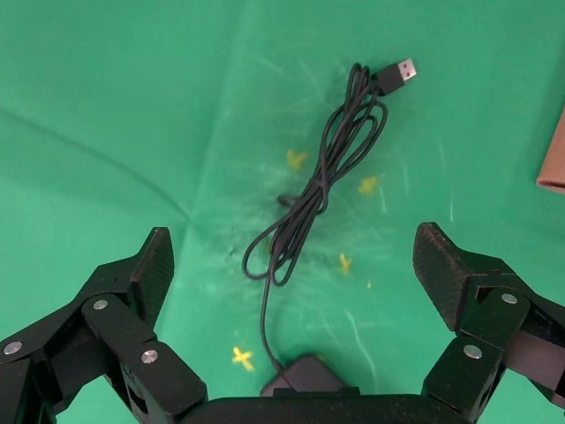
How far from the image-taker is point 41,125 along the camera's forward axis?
22.2cm

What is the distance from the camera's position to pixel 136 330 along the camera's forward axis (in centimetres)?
8.8

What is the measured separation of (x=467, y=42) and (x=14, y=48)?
11.35 inches

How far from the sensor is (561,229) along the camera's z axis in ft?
1.051

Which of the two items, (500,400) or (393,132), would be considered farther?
(500,400)

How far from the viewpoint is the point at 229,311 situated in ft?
0.889

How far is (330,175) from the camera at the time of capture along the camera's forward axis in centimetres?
25.3

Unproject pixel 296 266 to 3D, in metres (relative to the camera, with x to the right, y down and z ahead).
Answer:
(0.009, 0.039, 0.275)

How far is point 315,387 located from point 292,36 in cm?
25.0

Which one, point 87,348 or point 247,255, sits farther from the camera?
point 247,255

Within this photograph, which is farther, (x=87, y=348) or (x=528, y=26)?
(x=528, y=26)

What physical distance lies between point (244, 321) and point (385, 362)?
12.1 cm

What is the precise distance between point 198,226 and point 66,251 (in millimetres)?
84

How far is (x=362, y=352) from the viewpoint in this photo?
301mm

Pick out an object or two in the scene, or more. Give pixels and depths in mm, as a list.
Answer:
- mouse (305, 377): 289 mm

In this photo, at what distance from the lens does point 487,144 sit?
0.955ft

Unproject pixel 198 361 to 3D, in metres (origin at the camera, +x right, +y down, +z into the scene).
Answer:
(-0.061, 0.108, 0.273)

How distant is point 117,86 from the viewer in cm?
22.7
